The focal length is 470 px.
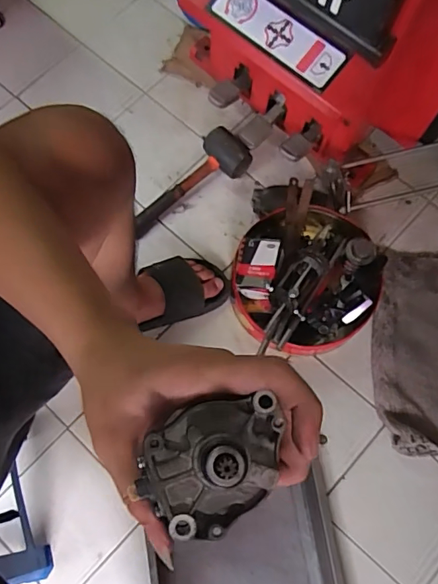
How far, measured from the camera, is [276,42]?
2.614ft

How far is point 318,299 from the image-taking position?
882mm

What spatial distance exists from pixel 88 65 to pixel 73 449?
0.802 metres

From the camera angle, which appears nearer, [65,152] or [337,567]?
[65,152]

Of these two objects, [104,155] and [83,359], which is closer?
[83,359]

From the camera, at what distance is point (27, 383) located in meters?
0.458

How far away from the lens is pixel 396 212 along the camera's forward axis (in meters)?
0.977

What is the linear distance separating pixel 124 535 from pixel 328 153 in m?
0.799

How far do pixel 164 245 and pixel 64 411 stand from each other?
362 mm

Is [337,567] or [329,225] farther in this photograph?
[329,225]

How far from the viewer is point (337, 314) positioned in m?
0.847

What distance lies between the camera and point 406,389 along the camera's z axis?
834mm

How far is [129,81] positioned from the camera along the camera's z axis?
3.422 feet

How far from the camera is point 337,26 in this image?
746mm

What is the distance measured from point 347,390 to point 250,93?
616mm

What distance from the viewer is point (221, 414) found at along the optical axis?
23.0cm

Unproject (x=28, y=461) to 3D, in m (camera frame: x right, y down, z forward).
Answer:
(-0.323, 0.287, 0.758)

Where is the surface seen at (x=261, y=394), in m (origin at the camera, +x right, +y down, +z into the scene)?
(0.020, 0.050, 0.227)

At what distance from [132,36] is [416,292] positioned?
81.3cm

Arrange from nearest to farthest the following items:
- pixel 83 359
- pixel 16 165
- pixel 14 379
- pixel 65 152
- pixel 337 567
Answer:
pixel 83 359 → pixel 16 165 → pixel 65 152 → pixel 14 379 → pixel 337 567

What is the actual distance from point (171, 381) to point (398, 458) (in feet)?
2.359

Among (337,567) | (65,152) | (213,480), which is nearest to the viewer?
(213,480)

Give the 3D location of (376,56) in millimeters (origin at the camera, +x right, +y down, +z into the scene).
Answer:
(224, -335, 737)
